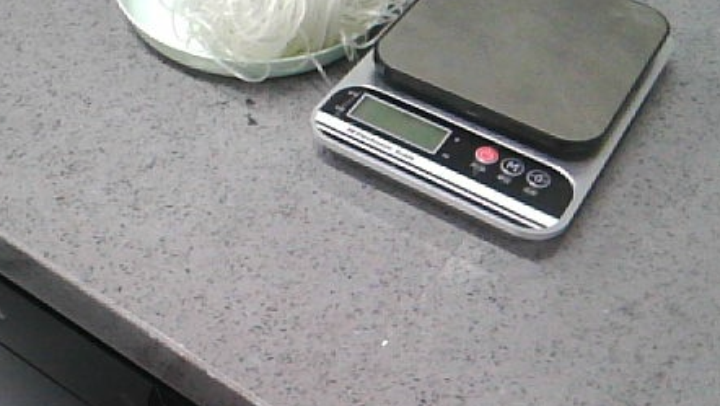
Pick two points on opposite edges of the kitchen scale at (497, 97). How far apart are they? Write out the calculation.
Physical span: about 14.1 cm
Edges: (386, 30), (619, 139)
Apparent span = sqrt((619 - 386)^2 + (139 - 30)^2) = 257 px
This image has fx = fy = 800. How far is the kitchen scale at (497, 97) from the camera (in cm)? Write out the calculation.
Distance from the camera = focal length * physical span / apparent span = 800 * 14.1 / 257 = 43.9 cm
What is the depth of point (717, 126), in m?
0.473
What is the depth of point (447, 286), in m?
0.398
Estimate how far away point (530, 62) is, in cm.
45.0
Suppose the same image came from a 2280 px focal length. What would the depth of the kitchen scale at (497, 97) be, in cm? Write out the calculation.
Distance from the camera = focal length * physical span / apparent span = 2280 * 14.1 / 257 = 125.1 cm
